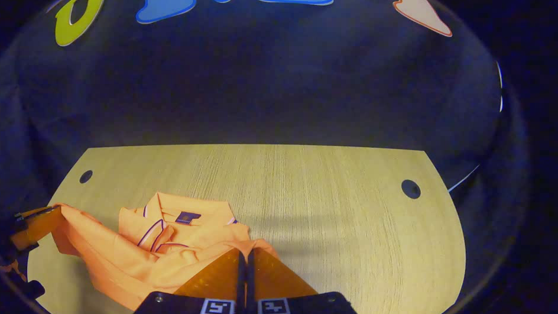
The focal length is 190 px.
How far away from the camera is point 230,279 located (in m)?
0.085

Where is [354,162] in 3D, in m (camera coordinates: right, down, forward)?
(0.176, 0.012, 0.416)

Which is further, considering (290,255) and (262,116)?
(262,116)

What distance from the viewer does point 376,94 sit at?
0.355m

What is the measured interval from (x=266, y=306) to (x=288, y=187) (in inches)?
11.87

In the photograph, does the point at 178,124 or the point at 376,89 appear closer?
the point at 376,89

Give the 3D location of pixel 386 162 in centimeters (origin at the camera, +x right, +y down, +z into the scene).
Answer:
(26.9, 1.0, 41.6)

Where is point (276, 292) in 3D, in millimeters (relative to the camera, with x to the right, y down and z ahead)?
(3, 79, 75)

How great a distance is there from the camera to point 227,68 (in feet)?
1.050

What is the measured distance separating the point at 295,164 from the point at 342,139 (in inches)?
5.70

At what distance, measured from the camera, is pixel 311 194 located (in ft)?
1.130

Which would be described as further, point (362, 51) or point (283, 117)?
point (283, 117)

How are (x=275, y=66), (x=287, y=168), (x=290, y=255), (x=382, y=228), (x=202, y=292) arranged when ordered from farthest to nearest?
(x=287, y=168) → (x=275, y=66) → (x=382, y=228) → (x=290, y=255) → (x=202, y=292)

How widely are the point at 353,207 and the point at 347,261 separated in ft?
0.375

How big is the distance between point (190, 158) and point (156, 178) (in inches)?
3.90

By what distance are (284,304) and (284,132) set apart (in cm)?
40.2

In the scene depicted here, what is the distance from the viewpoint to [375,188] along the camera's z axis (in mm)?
353

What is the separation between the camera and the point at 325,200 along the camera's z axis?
0.333m

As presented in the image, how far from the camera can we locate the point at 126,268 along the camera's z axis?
0.500ft

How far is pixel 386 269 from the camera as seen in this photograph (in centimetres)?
21.3

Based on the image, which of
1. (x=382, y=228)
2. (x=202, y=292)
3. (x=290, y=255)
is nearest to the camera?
(x=202, y=292)

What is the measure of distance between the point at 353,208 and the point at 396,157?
0.768 feet

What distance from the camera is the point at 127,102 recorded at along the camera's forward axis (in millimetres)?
337
